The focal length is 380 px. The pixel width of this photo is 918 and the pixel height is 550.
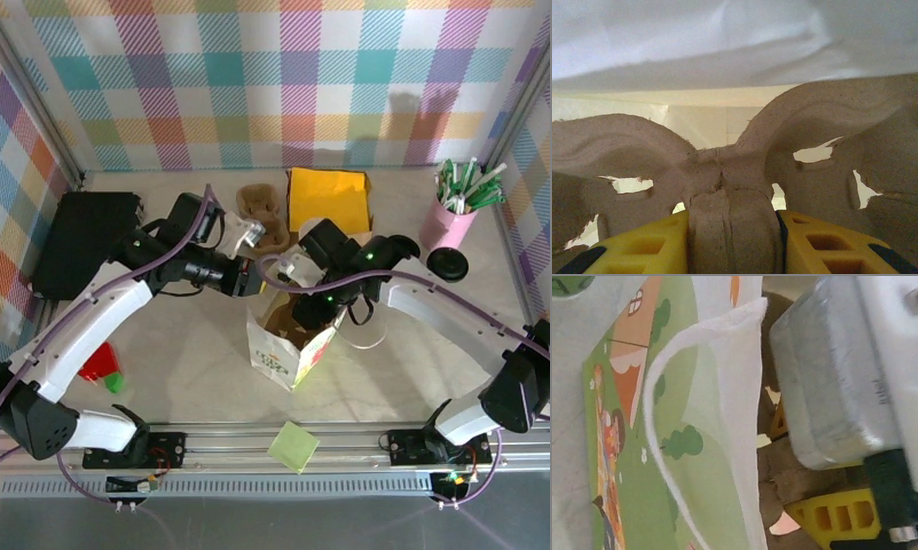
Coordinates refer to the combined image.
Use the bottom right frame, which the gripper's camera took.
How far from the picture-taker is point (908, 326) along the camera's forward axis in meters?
0.075

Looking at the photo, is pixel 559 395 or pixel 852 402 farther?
pixel 559 395

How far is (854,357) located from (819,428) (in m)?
0.017

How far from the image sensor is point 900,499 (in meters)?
0.076

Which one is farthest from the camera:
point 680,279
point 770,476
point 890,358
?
point 770,476

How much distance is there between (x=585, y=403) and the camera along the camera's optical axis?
308 mm

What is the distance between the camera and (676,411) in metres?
0.128

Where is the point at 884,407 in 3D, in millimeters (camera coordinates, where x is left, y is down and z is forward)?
(-29, -1, 73)

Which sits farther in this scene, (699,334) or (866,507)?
(866,507)

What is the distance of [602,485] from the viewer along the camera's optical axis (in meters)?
0.265

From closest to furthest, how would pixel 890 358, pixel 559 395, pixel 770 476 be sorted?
1. pixel 890 358
2. pixel 770 476
3. pixel 559 395

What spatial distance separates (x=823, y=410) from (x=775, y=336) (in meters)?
0.029

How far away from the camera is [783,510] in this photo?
18.0 cm

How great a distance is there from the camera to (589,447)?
306 mm

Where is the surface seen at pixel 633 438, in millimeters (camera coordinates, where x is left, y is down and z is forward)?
(46, 11, 176)

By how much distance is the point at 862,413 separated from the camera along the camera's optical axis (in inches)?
2.87

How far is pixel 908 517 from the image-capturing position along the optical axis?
7.8 centimetres

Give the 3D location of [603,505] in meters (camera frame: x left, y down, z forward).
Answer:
(0.089, 0.063, 0.261)

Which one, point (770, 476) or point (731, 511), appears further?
point (770, 476)

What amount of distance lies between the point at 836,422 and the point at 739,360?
1.12 inches

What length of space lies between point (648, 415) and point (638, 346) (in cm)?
3.5

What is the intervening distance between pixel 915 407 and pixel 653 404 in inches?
3.95

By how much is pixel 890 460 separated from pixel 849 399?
15 mm
